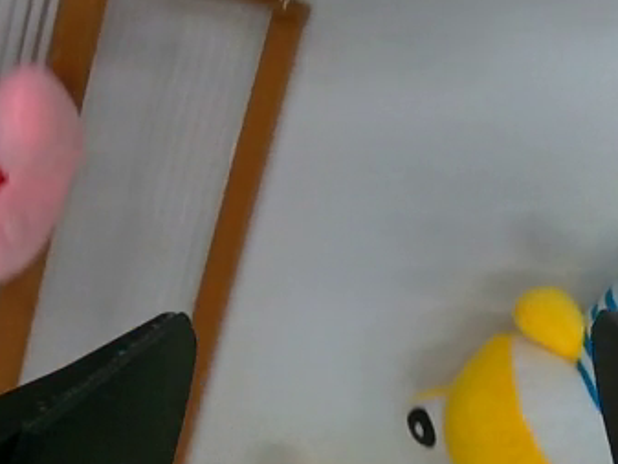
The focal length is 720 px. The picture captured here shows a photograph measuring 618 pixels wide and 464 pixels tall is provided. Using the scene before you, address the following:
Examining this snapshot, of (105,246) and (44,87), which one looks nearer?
(44,87)

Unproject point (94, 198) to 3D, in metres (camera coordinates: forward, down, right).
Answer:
(0.543, -0.024, -0.156)

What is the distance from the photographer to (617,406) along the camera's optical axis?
127 mm

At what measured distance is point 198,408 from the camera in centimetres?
52.0

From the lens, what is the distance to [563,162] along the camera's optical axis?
42.2 cm

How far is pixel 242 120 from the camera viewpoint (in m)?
0.497

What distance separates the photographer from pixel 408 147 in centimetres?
45.7

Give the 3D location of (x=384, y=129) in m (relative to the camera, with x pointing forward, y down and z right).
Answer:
(0.462, -0.066, 0.049)

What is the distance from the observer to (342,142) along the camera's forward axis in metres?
0.473

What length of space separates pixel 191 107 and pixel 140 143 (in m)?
0.048

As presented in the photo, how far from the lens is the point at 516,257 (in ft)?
1.431

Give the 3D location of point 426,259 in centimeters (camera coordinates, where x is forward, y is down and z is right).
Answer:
(45.7, 1.8, 7.6)

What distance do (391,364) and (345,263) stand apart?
0.073 meters

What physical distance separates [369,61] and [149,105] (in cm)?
16.4

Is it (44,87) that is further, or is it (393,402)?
(393,402)

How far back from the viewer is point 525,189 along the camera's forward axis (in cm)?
43.2

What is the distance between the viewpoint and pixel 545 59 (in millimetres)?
423

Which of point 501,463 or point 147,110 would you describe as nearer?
point 501,463

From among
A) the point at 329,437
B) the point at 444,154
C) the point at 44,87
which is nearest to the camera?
the point at 44,87

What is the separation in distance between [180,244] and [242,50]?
14.2cm

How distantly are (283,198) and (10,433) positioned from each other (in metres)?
0.405

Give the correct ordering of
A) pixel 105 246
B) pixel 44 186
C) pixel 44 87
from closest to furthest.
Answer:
pixel 44 87, pixel 44 186, pixel 105 246
